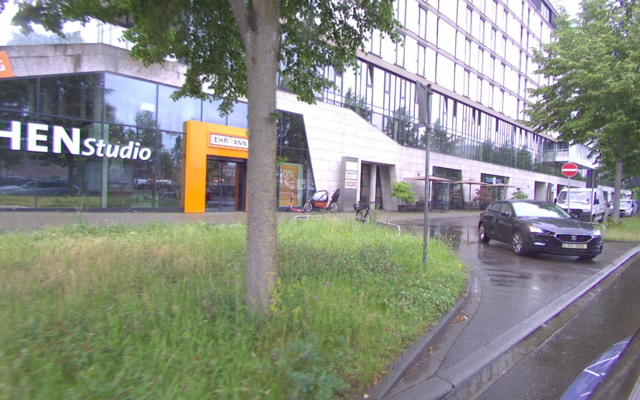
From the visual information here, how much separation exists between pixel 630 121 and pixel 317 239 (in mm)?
14640

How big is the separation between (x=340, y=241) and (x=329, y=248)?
840 millimetres

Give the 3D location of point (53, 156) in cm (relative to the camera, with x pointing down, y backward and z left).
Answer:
(-152, -1258, 970)

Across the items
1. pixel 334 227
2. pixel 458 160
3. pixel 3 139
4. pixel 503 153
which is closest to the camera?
pixel 334 227

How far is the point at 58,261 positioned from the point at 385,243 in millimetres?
5710

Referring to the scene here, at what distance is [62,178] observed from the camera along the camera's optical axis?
42.1 ft

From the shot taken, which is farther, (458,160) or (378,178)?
(458,160)

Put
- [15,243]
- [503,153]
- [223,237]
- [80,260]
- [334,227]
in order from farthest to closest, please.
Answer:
[503,153] → [334,227] → [223,237] → [15,243] → [80,260]

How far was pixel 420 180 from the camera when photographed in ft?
96.0

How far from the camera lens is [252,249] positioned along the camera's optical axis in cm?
641

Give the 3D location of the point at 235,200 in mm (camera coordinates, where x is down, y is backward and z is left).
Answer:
(29, -18777, 4526)

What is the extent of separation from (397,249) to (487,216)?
585 centimetres

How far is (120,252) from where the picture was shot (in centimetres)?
526

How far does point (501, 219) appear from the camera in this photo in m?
10.4

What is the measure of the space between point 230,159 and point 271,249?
11699 mm

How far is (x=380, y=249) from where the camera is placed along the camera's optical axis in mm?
7327

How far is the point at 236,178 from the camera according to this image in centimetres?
1825

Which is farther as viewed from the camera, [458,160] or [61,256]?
[458,160]

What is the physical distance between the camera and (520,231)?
30.4ft

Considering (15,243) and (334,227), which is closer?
(15,243)

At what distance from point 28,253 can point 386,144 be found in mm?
22993

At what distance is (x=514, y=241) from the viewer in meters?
9.29

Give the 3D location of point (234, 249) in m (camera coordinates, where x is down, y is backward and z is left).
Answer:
(0.91, -6.61, 1.61)
